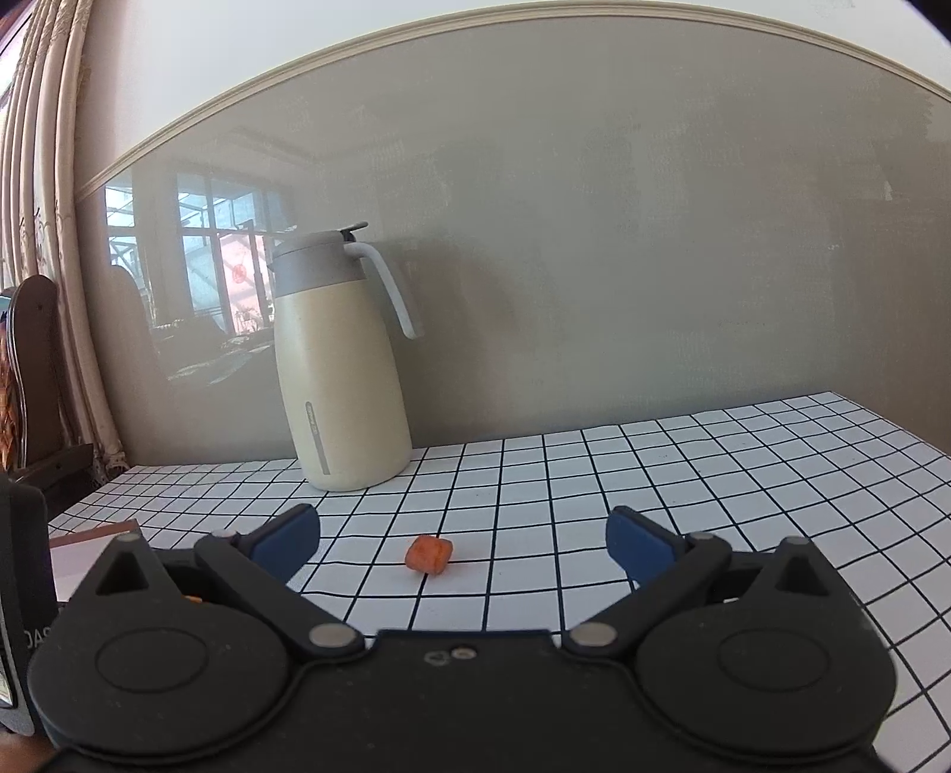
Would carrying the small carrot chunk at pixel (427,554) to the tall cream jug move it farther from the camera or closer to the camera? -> Farther.
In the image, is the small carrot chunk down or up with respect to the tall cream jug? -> Down.
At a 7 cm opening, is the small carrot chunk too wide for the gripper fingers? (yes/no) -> No.
